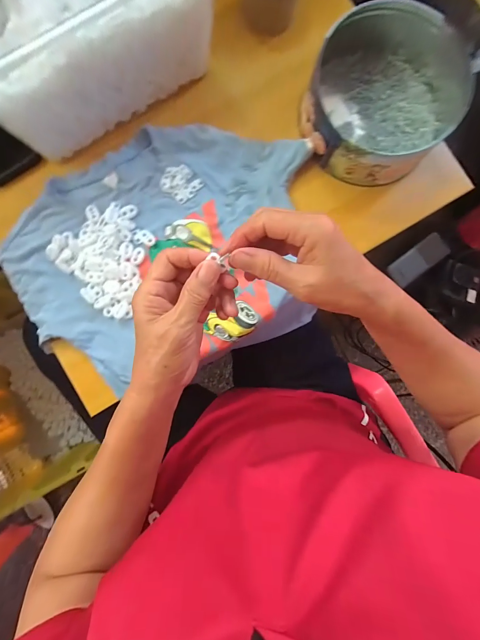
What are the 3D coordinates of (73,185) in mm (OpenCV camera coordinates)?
(-215, -175, 379)

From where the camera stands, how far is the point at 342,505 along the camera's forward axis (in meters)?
0.192

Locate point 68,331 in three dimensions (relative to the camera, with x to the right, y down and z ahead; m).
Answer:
(-0.210, 0.014, 0.362)

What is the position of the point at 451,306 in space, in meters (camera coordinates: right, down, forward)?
(0.417, -0.027, 0.576)

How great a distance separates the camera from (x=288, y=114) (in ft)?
1.311

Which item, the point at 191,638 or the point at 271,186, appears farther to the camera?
the point at 271,186

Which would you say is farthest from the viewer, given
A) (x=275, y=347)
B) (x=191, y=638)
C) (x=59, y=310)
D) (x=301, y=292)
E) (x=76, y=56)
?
(x=275, y=347)

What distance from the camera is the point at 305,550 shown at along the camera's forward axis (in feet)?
0.574

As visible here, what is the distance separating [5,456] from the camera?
2.439ft

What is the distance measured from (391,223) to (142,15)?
376 millimetres

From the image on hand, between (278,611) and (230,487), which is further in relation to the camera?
(230,487)

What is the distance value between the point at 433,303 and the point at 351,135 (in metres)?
0.357

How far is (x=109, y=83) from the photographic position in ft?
1.083

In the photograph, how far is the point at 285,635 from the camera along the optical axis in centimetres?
14.3

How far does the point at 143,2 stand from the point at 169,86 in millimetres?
98

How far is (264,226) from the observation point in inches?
8.80

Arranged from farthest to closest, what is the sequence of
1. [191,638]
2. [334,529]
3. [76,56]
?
[76,56] → [334,529] → [191,638]

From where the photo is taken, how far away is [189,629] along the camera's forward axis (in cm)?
15.4

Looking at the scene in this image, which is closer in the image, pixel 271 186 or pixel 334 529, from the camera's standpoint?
pixel 334 529

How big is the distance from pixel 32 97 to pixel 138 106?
0.410ft

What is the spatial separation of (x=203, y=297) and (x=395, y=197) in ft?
1.125

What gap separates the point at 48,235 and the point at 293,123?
359 millimetres

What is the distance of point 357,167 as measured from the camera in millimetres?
358
